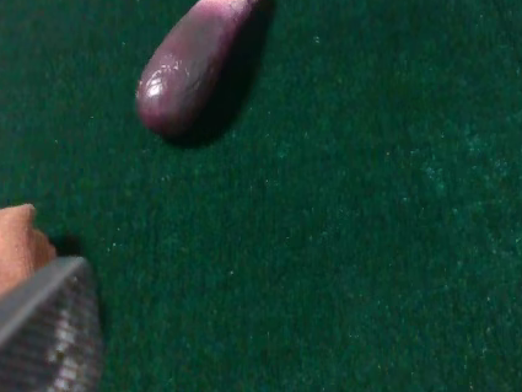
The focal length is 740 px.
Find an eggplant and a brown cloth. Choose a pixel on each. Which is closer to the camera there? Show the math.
Eggplant: pixel (179, 78), depth: about 47.4 cm
Brown cloth: pixel (7, 250), depth: about 39.6 cm
Compare the depths: 39.6 < 47.4
Closer: brown cloth
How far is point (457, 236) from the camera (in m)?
0.428
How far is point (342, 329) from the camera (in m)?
0.395
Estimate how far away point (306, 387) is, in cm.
37.7
